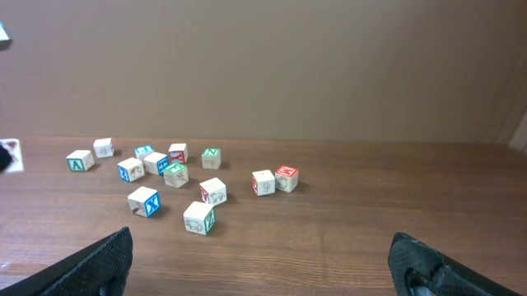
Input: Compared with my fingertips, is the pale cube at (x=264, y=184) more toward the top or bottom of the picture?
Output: Top
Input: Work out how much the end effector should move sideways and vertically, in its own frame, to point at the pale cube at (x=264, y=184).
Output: Right by 4mm, down by 159mm
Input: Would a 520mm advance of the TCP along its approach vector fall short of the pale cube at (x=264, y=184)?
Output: Nope
